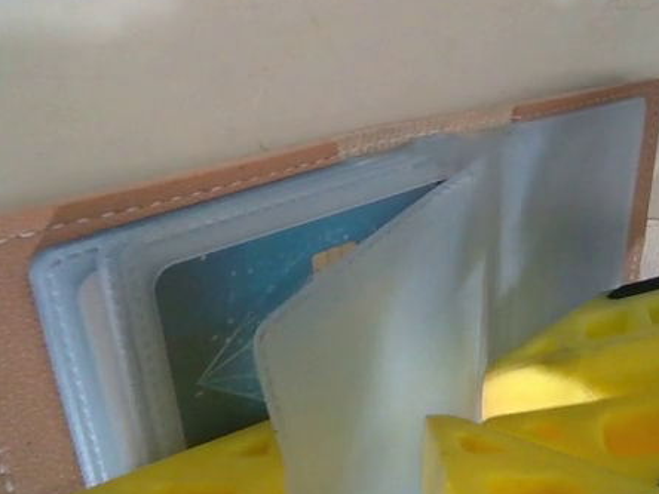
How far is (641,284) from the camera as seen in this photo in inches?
5.04

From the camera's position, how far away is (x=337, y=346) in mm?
93

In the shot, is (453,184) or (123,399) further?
(453,184)

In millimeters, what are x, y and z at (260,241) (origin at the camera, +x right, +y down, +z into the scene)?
(-10, -1, 82)

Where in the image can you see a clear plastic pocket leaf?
(386, 303)

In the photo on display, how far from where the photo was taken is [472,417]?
0.127 m

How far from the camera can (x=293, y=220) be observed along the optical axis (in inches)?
3.32

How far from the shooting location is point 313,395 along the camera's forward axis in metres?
0.090

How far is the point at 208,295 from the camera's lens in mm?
79

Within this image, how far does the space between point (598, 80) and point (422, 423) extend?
90mm

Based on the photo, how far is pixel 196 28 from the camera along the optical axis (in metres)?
0.077

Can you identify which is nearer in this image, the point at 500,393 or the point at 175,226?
the point at 175,226

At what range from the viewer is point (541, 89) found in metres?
0.123

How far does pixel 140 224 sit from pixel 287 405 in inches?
1.30

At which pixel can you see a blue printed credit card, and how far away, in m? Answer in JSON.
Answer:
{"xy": [229, 316], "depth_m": 0.082}

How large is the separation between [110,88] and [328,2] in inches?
1.39

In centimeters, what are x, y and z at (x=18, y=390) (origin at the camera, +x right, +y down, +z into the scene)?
(-3.8, 1.7, 7.3)

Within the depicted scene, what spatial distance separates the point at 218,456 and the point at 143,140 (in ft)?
0.141

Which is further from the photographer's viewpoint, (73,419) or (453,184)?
(453,184)
